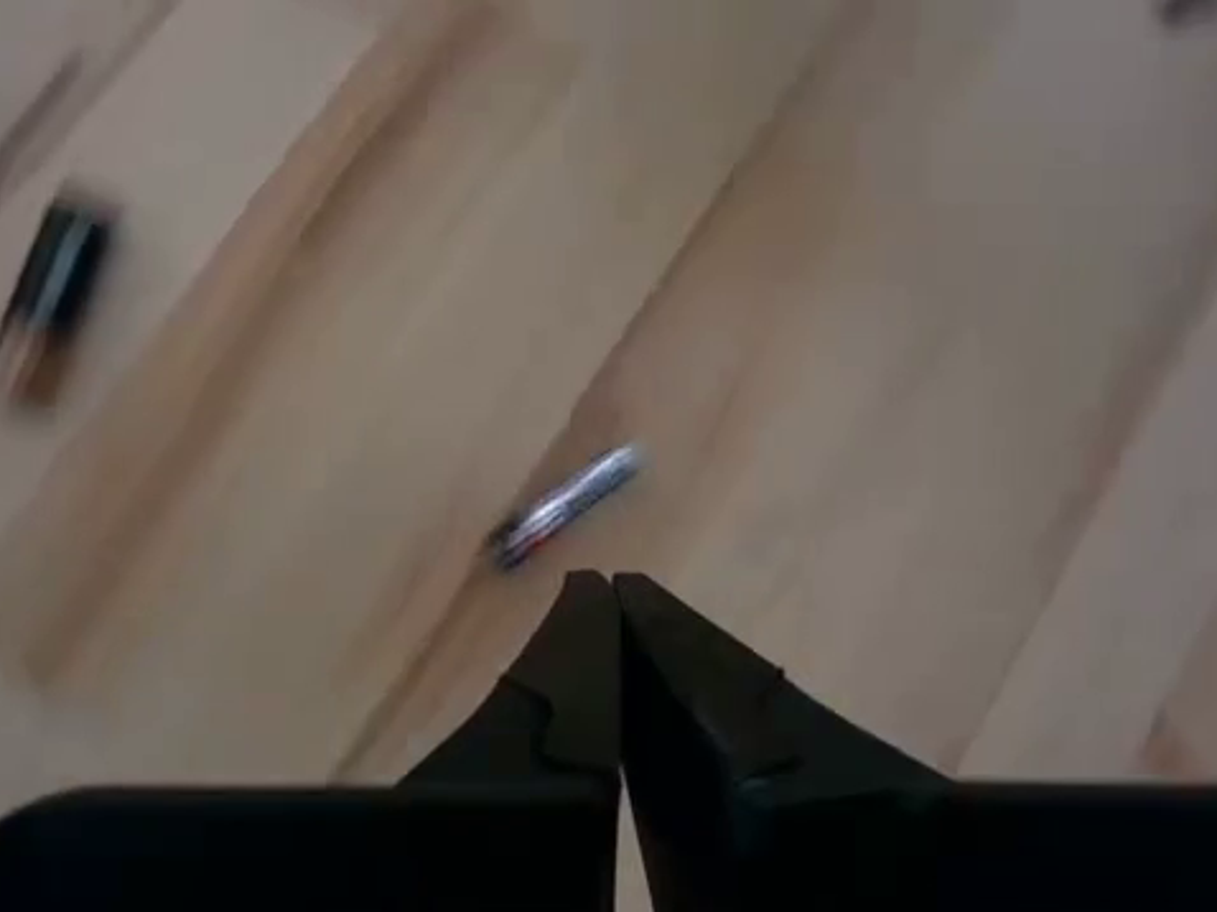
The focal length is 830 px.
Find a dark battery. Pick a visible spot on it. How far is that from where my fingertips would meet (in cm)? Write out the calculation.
Where the fingertips would meet: pixel (611, 610), depth ≈ 11.0 cm
Dark battery: pixel (44, 301), depth ≈ 17.6 cm
Forward = object depth - fingertip depth = 17.6 - 11.0 = 6.6 cm
Right of the fingertips ≈ -11.6 cm
Down from the fingertips ≈ -5.4 cm
Total distance = √(forward² + right² + down²) = √(6.6² + (-11.6)² + (-5.4)²) = 14.4 cm
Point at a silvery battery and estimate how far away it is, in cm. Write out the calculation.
Pixel: (569, 505)
Edges: (492, 557), (634, 449)
Span in pixels = √((634 - 492)² + (557 - 449)²) = 178 px
Real span ≈ 4.5 cm
Depth = focal length · real span / span in pixels = 830 · 4.5 / 178 = 21.0 cm
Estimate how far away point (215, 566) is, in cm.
19.1
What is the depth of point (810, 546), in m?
0.21
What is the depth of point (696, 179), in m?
0.22
